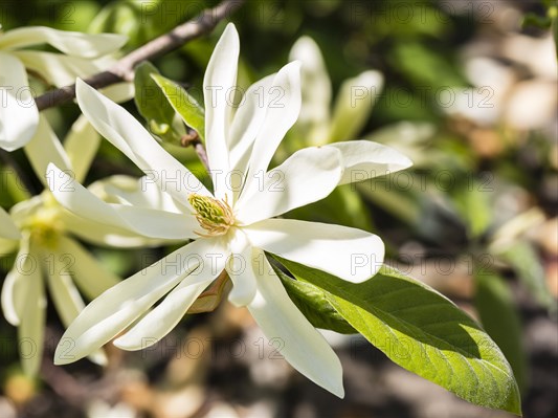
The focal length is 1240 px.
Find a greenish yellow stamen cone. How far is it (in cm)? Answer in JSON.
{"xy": [211, 215], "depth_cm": 42.1}
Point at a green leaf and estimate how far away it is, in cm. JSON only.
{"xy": [422, 333], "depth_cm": 41.1}
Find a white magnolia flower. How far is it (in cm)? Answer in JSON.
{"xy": [225, 219], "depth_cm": 42.1}
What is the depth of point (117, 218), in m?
0.406
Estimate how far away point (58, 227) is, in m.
0.532
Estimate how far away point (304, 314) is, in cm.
42.2
